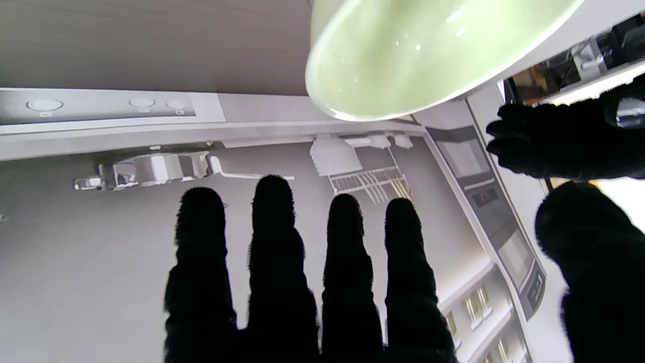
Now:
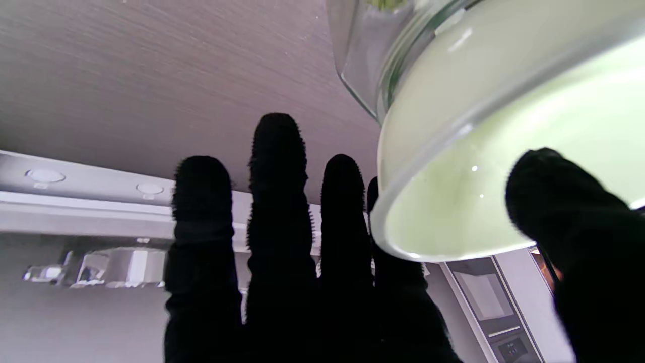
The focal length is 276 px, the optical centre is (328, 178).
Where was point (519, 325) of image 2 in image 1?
[493, 178]
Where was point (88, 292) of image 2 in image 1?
[127, 192]
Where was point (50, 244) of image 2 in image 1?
[80, 161]
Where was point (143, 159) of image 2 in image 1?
[126, 73]
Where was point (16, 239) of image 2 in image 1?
[51, 161]
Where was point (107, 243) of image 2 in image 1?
[126, 154]
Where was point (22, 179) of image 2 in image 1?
[26, 110]
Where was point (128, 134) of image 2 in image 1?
[105, 51]
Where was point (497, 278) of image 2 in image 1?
[477, 141]
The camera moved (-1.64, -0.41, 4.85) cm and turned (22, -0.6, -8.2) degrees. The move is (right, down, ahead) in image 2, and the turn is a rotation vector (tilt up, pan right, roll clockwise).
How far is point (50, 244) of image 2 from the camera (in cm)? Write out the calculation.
Match in image 1: (80, 161)
Lens distortion: too large to triangulate
Depth by eye: about 27.5 cm
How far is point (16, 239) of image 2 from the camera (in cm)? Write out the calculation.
Match in image 1: (51, 161)
Lens distortion: too large to triangulate
Depth by eye: about 26.3 cm
